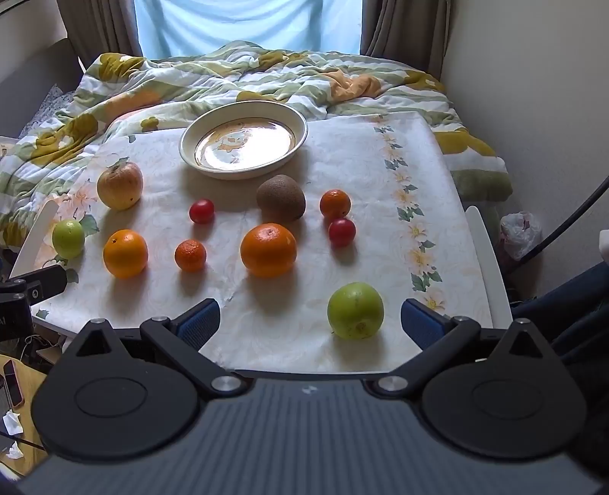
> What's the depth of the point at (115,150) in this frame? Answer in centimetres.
About 44.5 centimetres
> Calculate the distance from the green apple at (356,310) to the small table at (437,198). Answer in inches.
About 8.8 inches
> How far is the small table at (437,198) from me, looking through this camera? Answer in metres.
About 0.367 metres
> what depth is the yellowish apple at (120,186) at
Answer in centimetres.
About 31.5 centimetres
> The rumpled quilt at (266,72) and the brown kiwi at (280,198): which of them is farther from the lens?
The rumpled quilt
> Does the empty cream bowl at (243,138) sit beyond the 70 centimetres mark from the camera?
No
